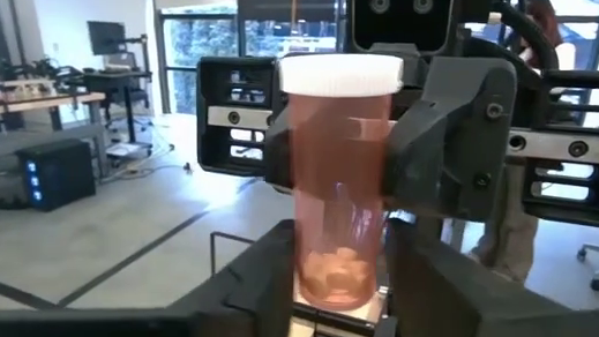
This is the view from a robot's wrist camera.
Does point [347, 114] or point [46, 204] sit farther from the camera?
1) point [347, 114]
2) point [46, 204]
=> 2) point [46, 204]
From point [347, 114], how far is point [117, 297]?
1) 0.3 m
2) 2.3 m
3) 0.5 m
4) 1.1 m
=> 2) 2.3 m
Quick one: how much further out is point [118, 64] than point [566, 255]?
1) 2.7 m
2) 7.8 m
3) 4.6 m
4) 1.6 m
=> 4) 1.6 m
